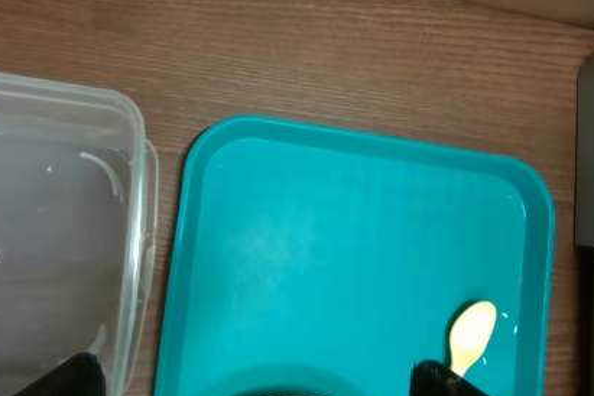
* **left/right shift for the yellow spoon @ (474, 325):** Right by 17.1 centimeters
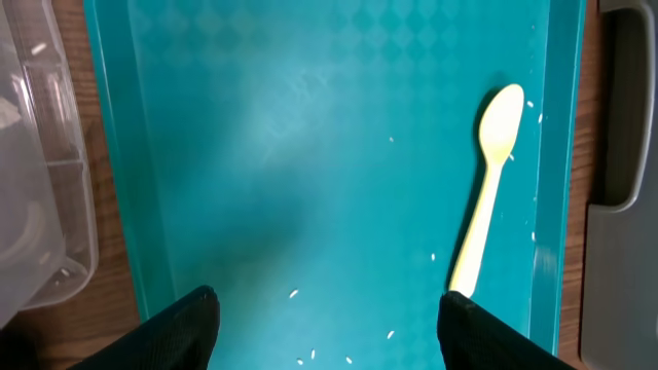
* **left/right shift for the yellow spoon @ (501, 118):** Right by 11.8 centimeters
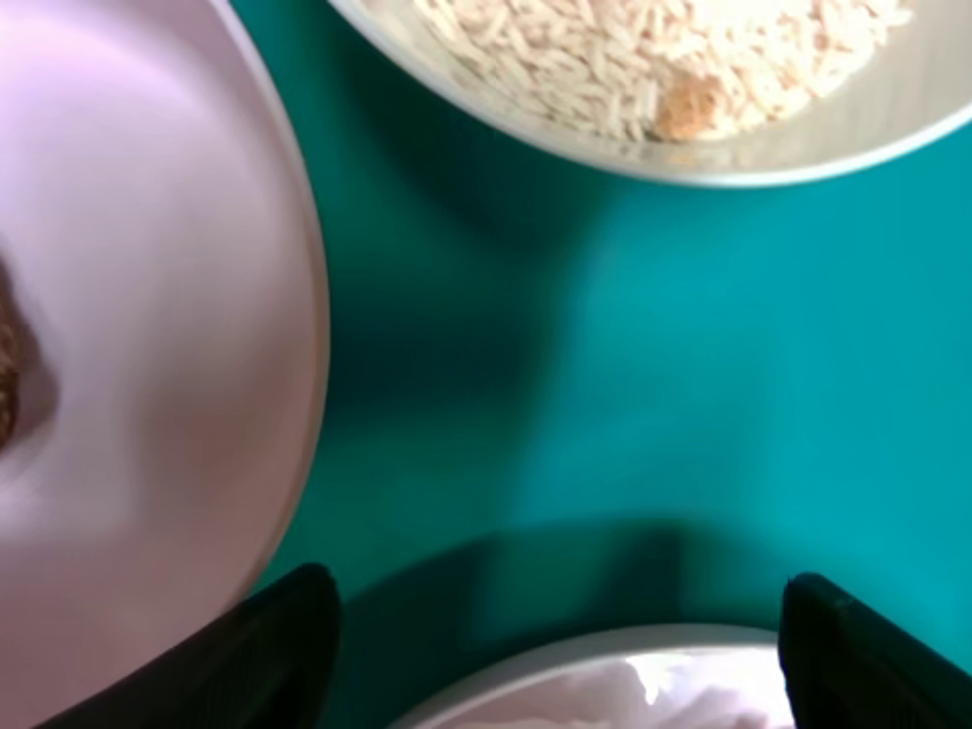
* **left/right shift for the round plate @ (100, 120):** Left by 7.9 centimeters
